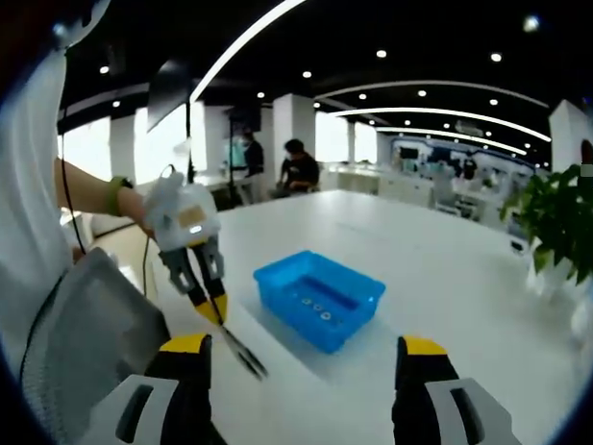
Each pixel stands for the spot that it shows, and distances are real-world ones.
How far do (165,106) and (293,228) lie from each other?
0.853 meters

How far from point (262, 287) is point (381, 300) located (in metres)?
0.198

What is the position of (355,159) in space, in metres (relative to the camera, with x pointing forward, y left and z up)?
(5.469, -1.656, 1.837)

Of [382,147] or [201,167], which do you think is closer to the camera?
[201,167]

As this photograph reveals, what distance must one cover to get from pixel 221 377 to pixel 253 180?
2.389 m

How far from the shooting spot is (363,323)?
24.7 cm

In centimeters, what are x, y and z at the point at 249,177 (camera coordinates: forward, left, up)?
(238.6, 56.9, 55.2)

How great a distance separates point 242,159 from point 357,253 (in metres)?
1.802

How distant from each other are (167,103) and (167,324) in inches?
37.44

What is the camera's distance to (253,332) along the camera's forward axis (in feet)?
0.820

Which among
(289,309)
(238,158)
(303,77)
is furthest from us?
(303,77)

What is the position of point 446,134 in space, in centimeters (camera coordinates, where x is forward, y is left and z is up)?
(407.9, -404.8, 254.1)

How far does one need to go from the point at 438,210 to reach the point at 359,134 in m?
4.641

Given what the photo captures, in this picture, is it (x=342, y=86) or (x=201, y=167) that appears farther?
(x=201, y=167)

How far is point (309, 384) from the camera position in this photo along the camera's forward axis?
6.71 inches

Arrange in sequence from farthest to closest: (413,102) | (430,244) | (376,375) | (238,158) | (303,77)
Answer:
(413,102), (303,77), (238,158), (430,244), (376,375)

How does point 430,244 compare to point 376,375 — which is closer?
point 376,375

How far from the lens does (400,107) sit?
3.880 meters

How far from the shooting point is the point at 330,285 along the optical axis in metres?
0.336

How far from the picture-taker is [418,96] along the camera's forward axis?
10.126ft

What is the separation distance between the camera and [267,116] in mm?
4411

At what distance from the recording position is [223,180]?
241.0cm

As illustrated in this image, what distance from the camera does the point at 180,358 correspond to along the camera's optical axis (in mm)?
67
